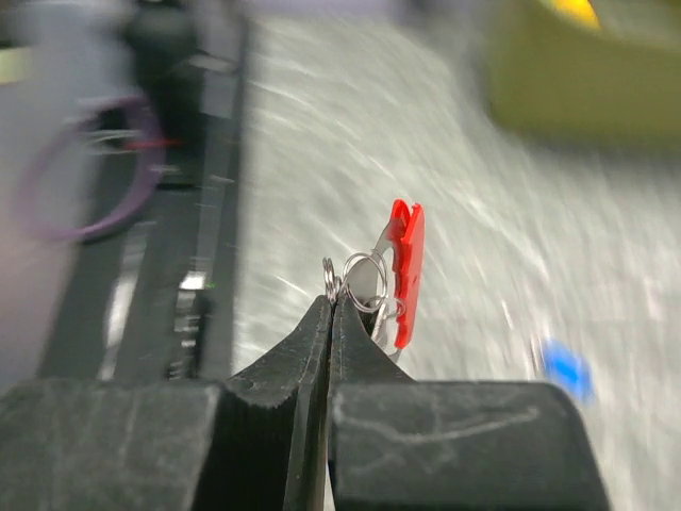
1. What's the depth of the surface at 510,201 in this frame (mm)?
It's 472 millimeters away.
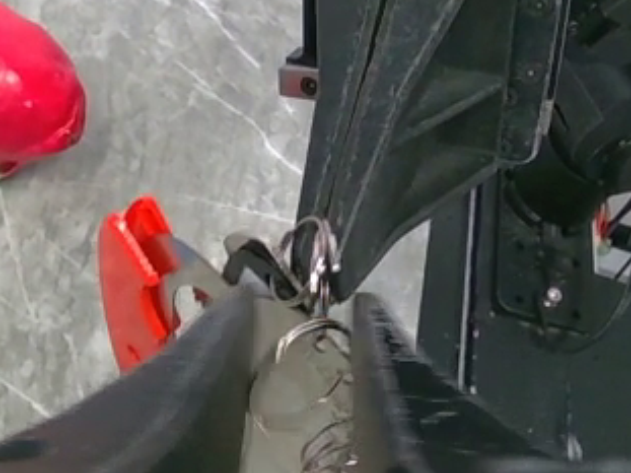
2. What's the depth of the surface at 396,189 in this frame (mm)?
It's 180 millimeters away.
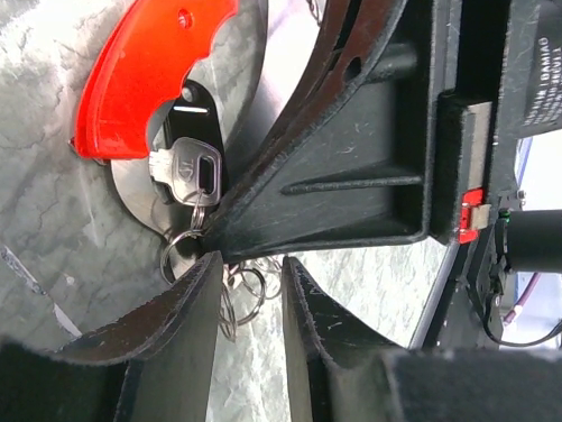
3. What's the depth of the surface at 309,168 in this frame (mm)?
It's 153 millimeters away.
